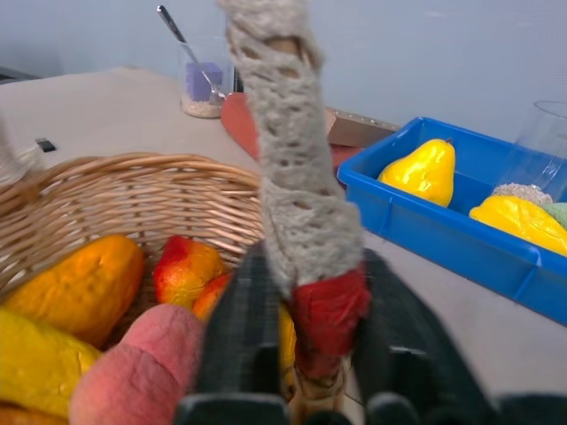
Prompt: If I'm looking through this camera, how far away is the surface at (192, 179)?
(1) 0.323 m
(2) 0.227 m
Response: 2

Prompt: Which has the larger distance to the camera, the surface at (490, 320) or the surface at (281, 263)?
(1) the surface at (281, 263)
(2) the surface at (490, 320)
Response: 2

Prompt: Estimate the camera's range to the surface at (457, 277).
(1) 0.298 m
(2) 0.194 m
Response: 1

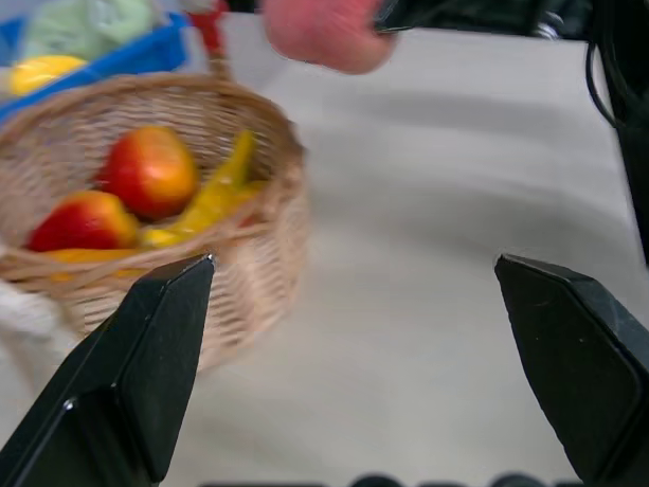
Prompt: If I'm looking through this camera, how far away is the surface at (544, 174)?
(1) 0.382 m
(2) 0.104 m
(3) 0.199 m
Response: 1

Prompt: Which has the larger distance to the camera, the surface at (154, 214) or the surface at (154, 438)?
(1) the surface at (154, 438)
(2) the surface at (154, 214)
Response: 2

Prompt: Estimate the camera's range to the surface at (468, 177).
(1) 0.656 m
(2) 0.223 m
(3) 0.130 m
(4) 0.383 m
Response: 4

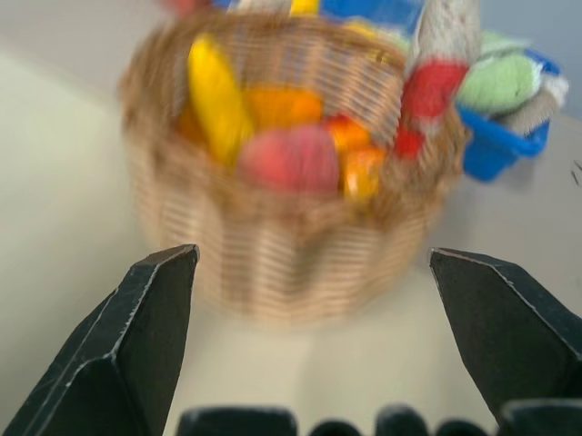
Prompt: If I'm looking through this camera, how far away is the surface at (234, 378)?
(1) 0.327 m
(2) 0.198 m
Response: 2

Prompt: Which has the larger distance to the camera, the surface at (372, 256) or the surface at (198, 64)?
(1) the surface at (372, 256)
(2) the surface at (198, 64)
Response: 2

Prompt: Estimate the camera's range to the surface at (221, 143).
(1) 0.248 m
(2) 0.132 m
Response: 1

